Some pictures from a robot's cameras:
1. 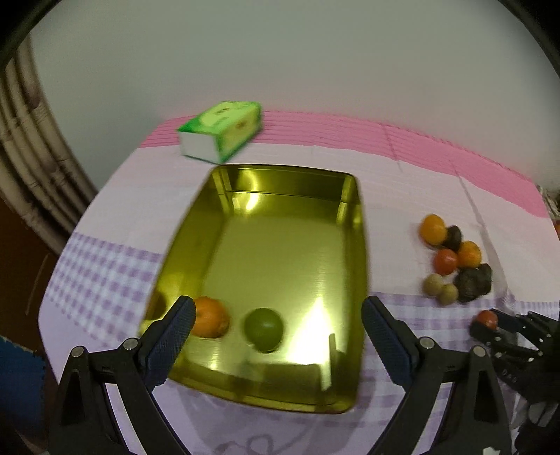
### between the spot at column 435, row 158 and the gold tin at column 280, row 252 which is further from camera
The spot at column 435, row 158.

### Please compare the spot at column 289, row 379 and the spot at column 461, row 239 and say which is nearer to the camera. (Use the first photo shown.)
The spot at column 289, row 379.

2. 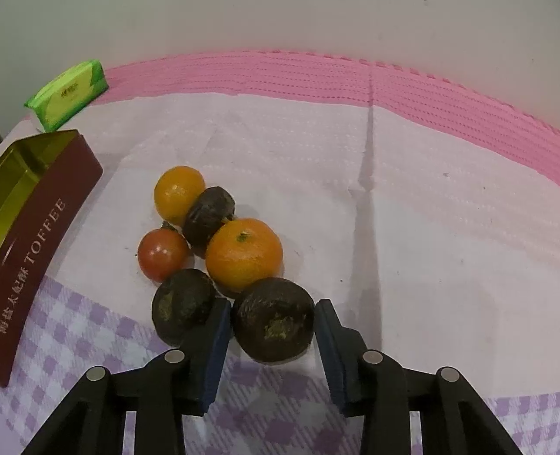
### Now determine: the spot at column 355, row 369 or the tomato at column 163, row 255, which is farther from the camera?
The tomato at column 163, row 255.

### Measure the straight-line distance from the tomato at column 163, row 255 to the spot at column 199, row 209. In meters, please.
Around 0.032 metres.

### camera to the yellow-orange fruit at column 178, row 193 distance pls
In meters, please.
Around 0.155 metres.

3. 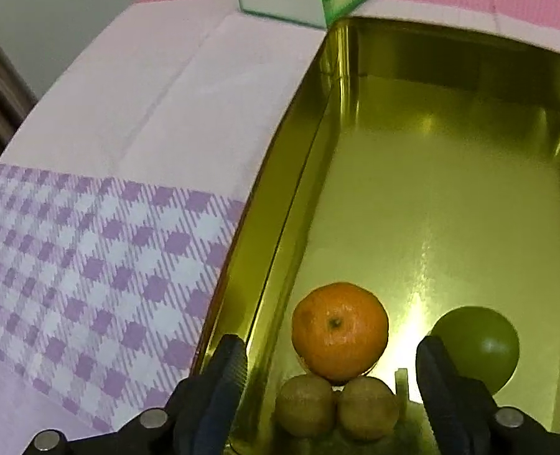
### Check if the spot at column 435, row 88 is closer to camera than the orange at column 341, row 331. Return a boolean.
False

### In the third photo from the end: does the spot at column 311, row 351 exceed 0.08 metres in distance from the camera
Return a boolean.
True

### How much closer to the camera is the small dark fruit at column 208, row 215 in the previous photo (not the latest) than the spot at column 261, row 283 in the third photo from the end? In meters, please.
0.070 metres.

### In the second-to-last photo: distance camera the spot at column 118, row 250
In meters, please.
Around 0.164 metres.

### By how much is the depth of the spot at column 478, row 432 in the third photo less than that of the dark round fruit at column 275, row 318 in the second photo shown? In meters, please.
0.044 metres.

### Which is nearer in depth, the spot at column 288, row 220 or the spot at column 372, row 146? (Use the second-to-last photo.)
The spot at column 288, row 220.

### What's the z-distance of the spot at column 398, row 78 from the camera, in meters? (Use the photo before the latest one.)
Around 0.293 metres.

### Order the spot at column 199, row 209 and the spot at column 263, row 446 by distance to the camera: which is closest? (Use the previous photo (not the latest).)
The spot at column 263, row 446.

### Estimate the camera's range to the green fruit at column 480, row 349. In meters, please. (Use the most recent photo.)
Around 0.115 metres.

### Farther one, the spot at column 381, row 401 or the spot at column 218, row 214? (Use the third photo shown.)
The spot at column 218, row 214.

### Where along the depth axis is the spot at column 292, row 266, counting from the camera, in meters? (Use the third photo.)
Around 0.181 metres.

